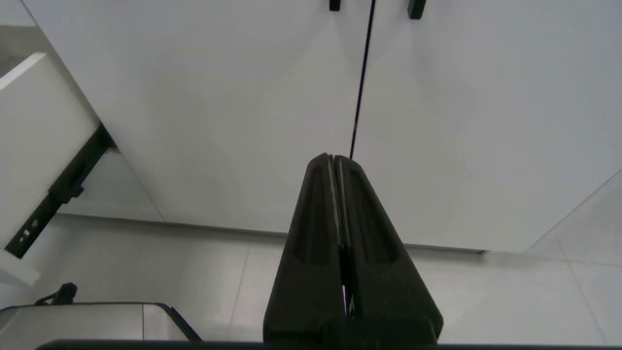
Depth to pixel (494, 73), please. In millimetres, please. 373 mm
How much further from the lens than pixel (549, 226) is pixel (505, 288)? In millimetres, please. 130 mm
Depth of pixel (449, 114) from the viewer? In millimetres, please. 422 mm
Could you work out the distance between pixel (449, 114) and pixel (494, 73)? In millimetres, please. 70 mm
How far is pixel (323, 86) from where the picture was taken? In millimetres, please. 405 mm
